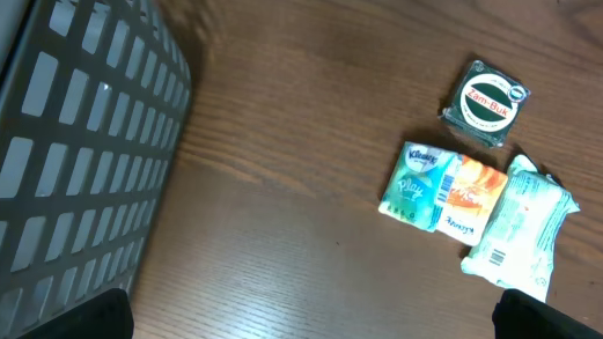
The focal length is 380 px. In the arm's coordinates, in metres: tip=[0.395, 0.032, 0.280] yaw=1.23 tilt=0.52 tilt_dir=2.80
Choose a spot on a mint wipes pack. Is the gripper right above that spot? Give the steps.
Mint wipes pack: at (426, 168)
Where the gripper would land: (309, 230)
Gap right in the picture: about 0.106 m
Gap up in the picture: about 0.060 m
Picture right, in the arm's axes = (cos(yaw), sin(yaw)) = (cos(1.23), sin(1.23)) = (0.334, 0.942)
Picture up, in the arm's axes = (-sin(yaw), cos(yaw)) = (-0.942, 0.334)
Move = gap right * picture right + gap up * picture up = 0.106 * (0.334, 0.942) + 0.060 * (-0.942, 0.334) = (-0.021, 0.120) m
New position = tip + move = (0.395, 0.032) + (-0.021, 0.120) = (0.374, 0.152) m
Length of the move = sqrt((-0.021)^2 + 0.120^2) = 0.122 m
Lined up (within 0.02 m)? 0.122 >= 0.02, so no
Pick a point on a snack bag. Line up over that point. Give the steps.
Snack bag: at (510, 258)
Where the gripper would land: (309, 230)
Gap right in the picture: about 0.187 m
Gap up in the picture: about -0.023 m
Picture right, in the arm's axes = (cos(yaw), sin(yaw)) = (cos(1.23), sin(1.23)) = (0.334, 0.942)
Picture up, in the arm's axes = (-sin(yaw), cos(yaw)) = (-0.942, 0.334)
Move = gap right * picture right + gap up * picture up = 0.187 * (0.334, 0.942) + (-0.023) * (-0.942, 0.334) = (0.084, 0.168) m
New position = tip + move = (0.395, 0.032) + (0.084, 0.168) = (0.479, 0.200) m
Length of the move = sqrt(0.084^2 + 0.168^2) = 0.188 m
Lined up before moving (within 0.02 m)? 0.188 >= 0.02, so no
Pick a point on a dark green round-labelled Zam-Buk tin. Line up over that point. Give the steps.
Dark green round-labelled Zam-Buk tin: at (490, 96)
Where the gripper would land: (309, 230)
Gap right in the picture: about 0.173 m
Gap up in the picture: about 0.131 m
Picture right, in the arm's axes = (cos(yaw), sin(yaw)) = (cos(1.23), sin(1.23)) = (0.334, 0.942)
Picture up, in the arm's axes = (-sin(yaw), cos(yaw)) = (-0.942, 0.334)
Move = gap right * picture right + gap up * picture up = 0.173 * (0.334, 0.942) + 0.131 * (-0.942, 0.334) = (-0.066, 0.207) m
New position = tip + move = (0.395, 0.032) + (-0.066, 0.207) = (0.329, 0.239) m
Length of the move = sqrt((-0.066)^2 + 0.207^2) = 0.217 m
Lined up before moving (within 0.02 m)? 0.217 >= 0.02, so no
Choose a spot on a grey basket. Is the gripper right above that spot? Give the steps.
Grey basket: at (64, 75)
Where the gripper would land: (309, 230)
Gap right in the picture: about -0.112 m
Gap up in the picture: about 0.085 m
Picture right, in the arm's axes = (cos(yaw), sin(yaw)) = (cos(1.23), sin(1.23)) = (0.334, 0.942)
Picture up, in the arm's axes = (-sin(yaw), cos(yaw)) = (-0.942, 0.334)
Move = gap right * picture right + gap up * picture up = -0.112 * (0.334, 0.942) + 0.085 * (-0.942, 0.334) = (-0.117, -0.077) m
New position = tip + move = (0.395, 0.032) + (-0.117, -0.077) = (0.278, -0.045) m
Length of the move = sqrt((-0.117)^2 + (-0.077)^2) = 0.140 m
Lined up (within 0.02 m)? 0.140 >= 0.02, so no
